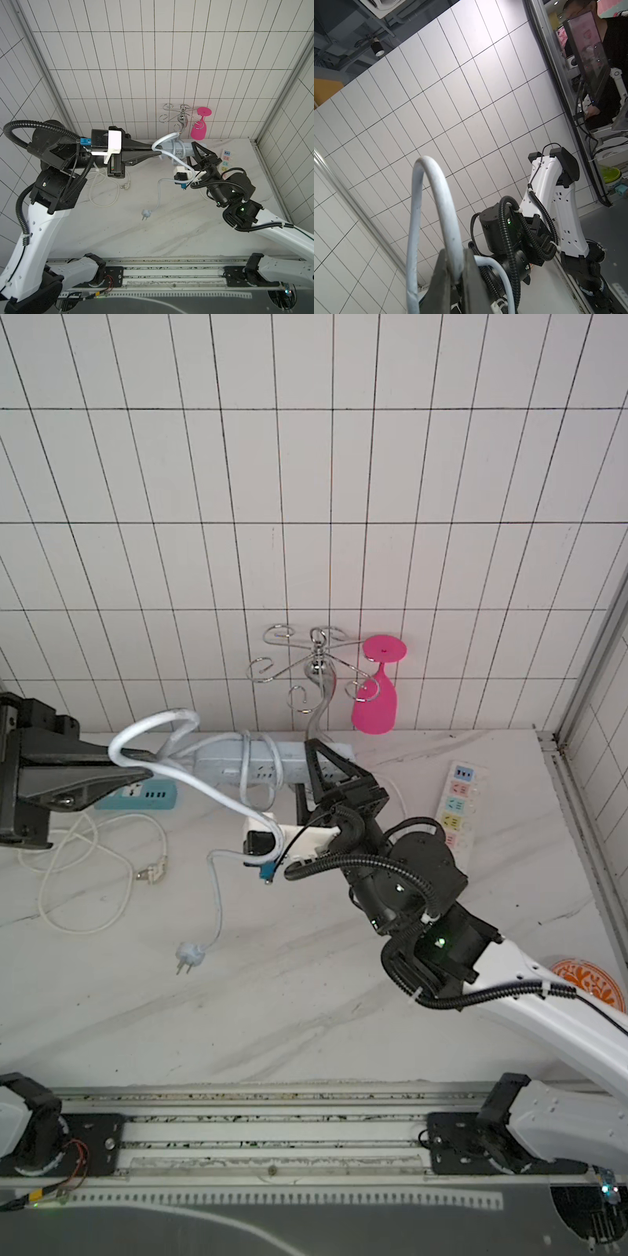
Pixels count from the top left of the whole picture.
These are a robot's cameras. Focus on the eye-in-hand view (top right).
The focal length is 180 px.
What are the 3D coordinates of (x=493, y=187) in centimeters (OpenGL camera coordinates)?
(9.4, -12.8, -79.1)

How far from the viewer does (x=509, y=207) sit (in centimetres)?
32.9

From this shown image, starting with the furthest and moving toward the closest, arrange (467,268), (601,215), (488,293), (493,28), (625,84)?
(625,84)
(601,215)
(493,28)
(488,293)
(467,268)

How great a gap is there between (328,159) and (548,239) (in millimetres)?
845

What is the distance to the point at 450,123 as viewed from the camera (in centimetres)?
69.6

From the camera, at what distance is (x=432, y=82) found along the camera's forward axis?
64.6cm

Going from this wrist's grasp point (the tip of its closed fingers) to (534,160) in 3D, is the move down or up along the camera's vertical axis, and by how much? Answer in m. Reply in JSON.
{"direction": "up", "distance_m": 0.042}

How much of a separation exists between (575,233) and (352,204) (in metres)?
0.856

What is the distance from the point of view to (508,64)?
65.0 centimetres

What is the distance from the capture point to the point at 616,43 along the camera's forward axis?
3.629 feet

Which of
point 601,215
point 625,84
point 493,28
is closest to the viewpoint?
point 493,28

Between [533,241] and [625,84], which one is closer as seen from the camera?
[533,241]

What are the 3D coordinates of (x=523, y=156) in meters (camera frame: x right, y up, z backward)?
(0.211, 0.002, -0.756)

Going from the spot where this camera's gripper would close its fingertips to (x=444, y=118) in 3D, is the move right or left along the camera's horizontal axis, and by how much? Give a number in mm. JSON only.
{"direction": "left", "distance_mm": 98}

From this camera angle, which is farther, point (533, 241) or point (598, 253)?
point (598, 253)

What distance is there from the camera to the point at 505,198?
1.055 ft

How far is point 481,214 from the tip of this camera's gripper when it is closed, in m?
0.246

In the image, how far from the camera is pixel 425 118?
0.681 metres

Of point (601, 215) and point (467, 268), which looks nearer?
point (467, 268)

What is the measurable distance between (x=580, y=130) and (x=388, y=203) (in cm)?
83.2

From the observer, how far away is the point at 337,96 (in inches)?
24.79

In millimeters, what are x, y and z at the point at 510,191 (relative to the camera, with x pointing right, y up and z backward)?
(170, -141, -798)

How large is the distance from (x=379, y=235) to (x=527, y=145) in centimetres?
78.4

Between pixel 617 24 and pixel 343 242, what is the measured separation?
1751 mm

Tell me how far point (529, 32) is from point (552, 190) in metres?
0.507

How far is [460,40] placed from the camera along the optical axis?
614 millimetres

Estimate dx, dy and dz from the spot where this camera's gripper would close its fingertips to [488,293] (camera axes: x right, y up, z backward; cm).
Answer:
(3.6, -14.7, -18.3)
